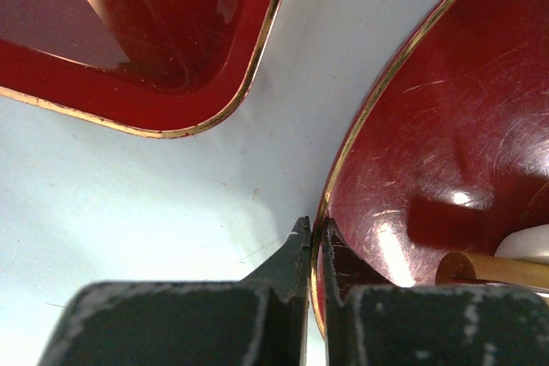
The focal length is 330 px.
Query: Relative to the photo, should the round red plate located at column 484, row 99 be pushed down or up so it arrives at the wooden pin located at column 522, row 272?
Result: down
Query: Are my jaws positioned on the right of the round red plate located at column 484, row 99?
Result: no
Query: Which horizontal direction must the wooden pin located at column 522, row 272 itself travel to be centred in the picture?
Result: left
